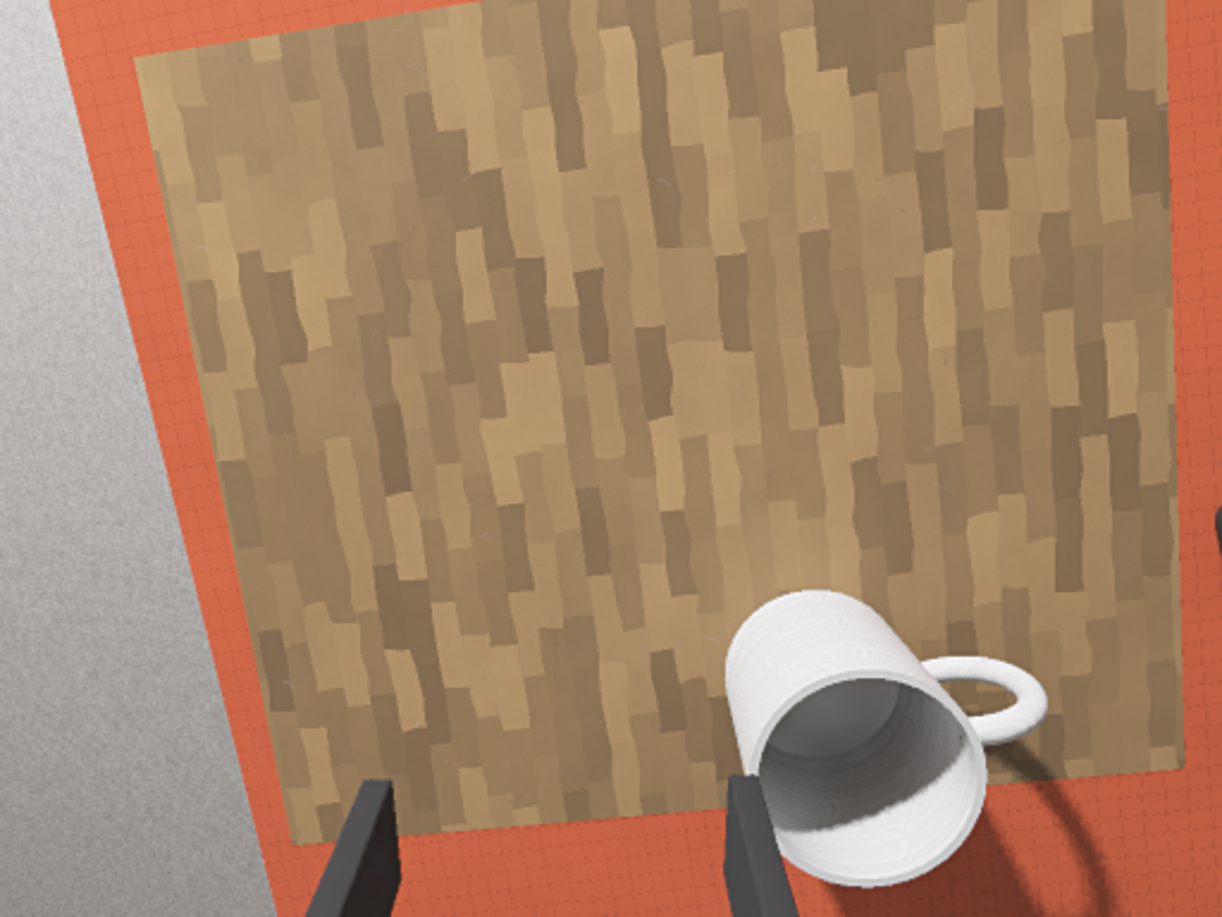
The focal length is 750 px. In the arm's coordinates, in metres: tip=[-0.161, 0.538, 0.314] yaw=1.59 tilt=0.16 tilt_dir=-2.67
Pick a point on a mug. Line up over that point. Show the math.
Mug: pixel (862, 741)
Spot straight below the gripper: (617, 523)
Offset right in the image: about 0.111 m
Offset up in the image: about -0.100 m
Image right, in the arm's axes = (cos(yaw), sin(yaw)) = (cos(1.59), sin(1.59)) = (-0.019, 1.000)
Image up, in the arm's axes = (-sin(yaw), cos(yaw)) = (-1.000, -0.019)
Move = offset right * image right + offset up * image up = 0.111 * (-0.019, 1.000) + (-0.100) * (-1.000, -0.019) = (0.098, 0.113) m
Goal = tip + move = (-0.161, 0.538) + (0.098, 0.113) = (-0.063, 0.651) m
Length of the move = sqrt(0.098^2 + 0.113^2) = 0.150 m
Lined up to begin with (within 0.02 m)? 0.150 >= 0.02, so no
